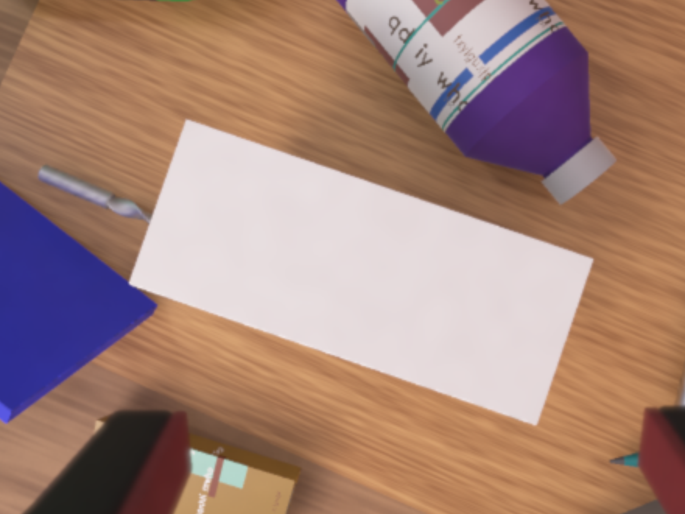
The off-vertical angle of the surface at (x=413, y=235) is 90 deg.
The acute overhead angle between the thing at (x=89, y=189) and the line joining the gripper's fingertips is 24 deg.
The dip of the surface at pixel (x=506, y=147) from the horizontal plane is 62 deg.
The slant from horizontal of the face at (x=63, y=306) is 58 deg.
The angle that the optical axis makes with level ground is 85 deg.
